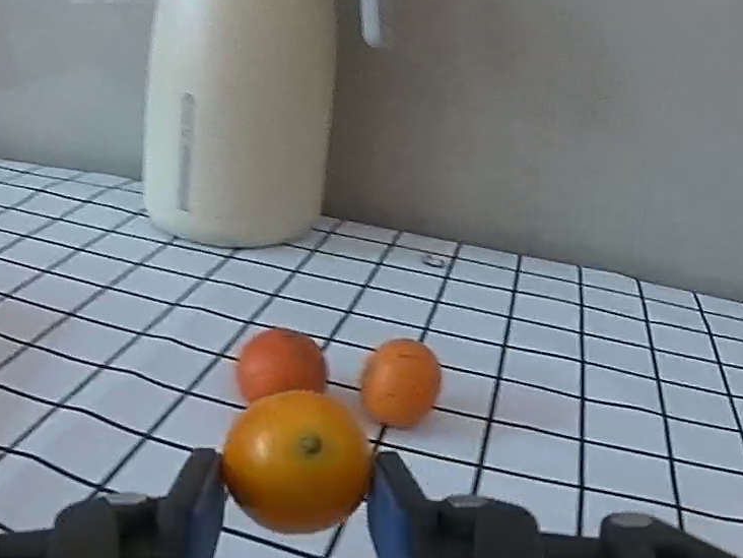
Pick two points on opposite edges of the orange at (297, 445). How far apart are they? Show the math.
True size: about 2.8 cm
Edges: (297, 389), (297, 534)
Apparent size = 534 - 389 = 145 px
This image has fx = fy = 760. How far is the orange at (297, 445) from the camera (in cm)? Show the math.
Depth = focal length * true size / apparent size = 760 * 2.8 / 145 = 14.7 cm
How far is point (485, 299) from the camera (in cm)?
48.5
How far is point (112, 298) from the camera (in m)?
0.443
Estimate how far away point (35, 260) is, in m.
0.480
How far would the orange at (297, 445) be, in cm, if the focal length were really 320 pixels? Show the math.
Depth = focal length * true size / apparent size = 320 * 2.8 / 145 = 6.2 cm
